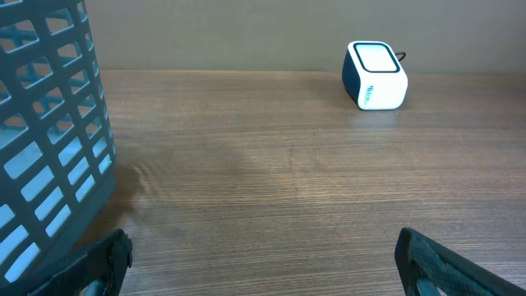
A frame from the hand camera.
- What is the remaining forward travel for the fingers to reach the basket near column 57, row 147? Tell me briefly.
- Approx. 0.110 m.
- hmm, the basket... left of my hand or right? Tell me briefly.
- Left!
